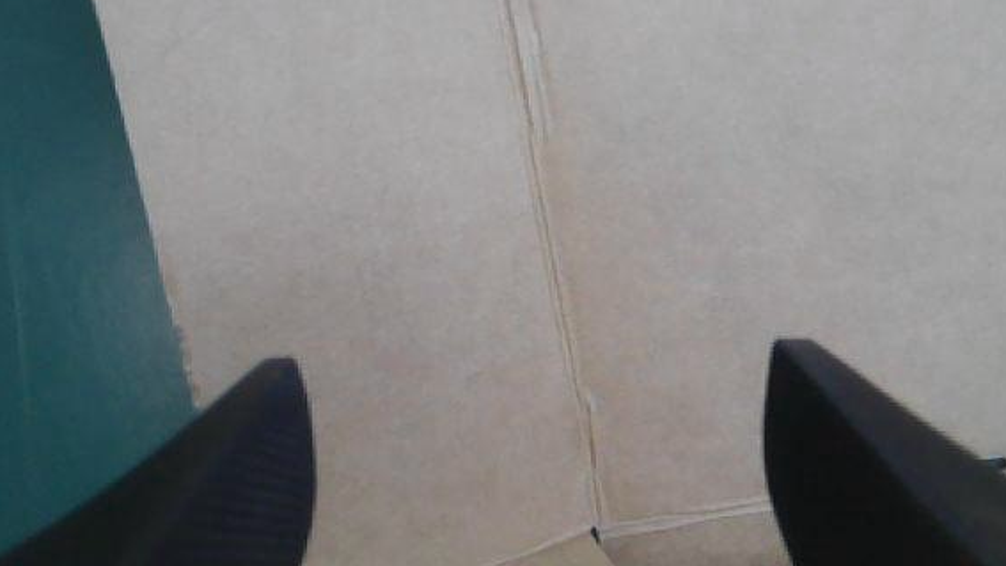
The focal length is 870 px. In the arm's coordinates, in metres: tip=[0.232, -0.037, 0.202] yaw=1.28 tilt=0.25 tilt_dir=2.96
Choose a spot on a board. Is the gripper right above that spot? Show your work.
Board: pixel (534, 139)
Going straight down, the gripper lands at: (544, 240)
Offset right in the image ≈ -0.002 m
Offset up in the image ≈ 0.029 m
Image right, in the arm's axes = (cos(yaw), sin(yaw)) = (cos(1.28), sin(1.28)) = (0.287, 0.958)
Image up, in the arm's axes = (-sin(yaw), cos(yaw)) = (-0.958, 0.287)
Move = offset right × image right + offset up × image up = -0.002 × (0.287, 0.958) + 0.029 × (-0.958, 0.287) = (-0.028, 0.006) m
Goal = tip + move = (0.232, -0.037) + (-0.028, 0.006) = (0.204, -0.031) m
Distance to move = √((-0.028)² + 0.006²) = 0.029 m
Lined up (within 0.02 m)? 0.029 ≥ 0.02, so no
